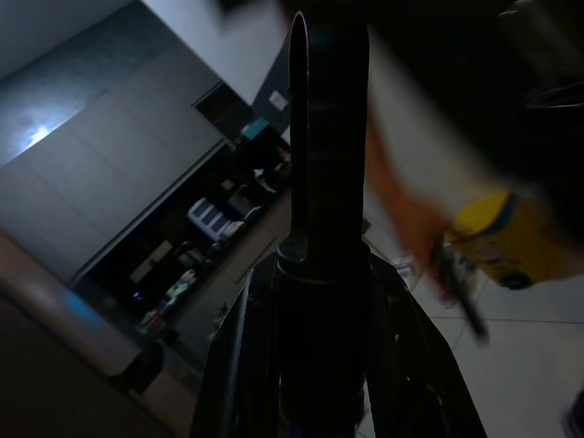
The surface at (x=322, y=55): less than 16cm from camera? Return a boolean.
True
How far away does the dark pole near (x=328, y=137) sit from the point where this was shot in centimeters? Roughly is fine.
About 7cm.
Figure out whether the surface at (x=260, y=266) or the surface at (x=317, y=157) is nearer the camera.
The surface at (x=317, y=157).
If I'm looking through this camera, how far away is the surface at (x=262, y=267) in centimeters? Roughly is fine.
About 9cm.
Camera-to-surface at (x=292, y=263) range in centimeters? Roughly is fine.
About 9cm.
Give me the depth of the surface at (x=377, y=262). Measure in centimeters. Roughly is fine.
About 11cm.
